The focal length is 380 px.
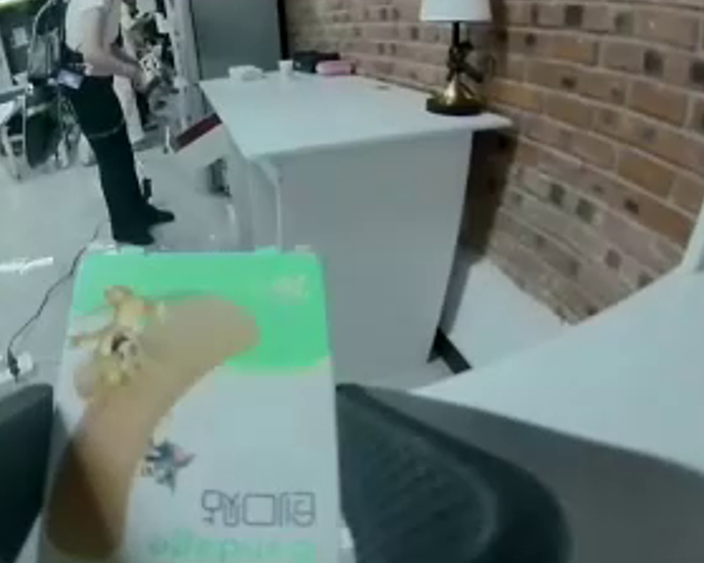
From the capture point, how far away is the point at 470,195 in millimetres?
1117

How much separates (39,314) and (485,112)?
1.731 meters

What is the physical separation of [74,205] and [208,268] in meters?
2.652

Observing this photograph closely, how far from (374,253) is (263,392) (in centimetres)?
85.8

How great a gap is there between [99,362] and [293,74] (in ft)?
5.615

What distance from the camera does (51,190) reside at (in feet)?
7.188

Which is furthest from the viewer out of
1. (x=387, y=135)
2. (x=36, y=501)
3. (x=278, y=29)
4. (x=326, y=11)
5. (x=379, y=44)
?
(x=278, y=29)

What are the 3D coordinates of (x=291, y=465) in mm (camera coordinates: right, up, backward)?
(-11, -42, -86)

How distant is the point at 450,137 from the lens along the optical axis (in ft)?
2.778

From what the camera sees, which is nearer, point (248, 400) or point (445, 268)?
point (248, 400)

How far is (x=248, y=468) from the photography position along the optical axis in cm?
8.3

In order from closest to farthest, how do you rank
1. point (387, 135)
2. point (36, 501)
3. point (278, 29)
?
point (36, 501), point (387, 135), point (278, 29)

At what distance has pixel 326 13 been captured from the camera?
1.495m

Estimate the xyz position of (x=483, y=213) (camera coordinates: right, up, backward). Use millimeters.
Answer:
(361, 173, -1090)

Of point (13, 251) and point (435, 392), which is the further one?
point (13, 251)

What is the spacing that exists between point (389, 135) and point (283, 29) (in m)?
1.780

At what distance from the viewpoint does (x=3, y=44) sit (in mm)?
2495

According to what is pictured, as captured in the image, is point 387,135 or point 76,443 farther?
point 387,135

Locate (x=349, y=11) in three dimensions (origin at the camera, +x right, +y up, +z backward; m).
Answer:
(0.070, 1.052, -1.337)

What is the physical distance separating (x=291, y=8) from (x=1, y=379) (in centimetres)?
230.7

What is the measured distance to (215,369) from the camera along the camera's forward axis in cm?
8.8

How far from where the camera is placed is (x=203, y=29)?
5.506ft

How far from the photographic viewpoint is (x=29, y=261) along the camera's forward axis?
148.7 cm
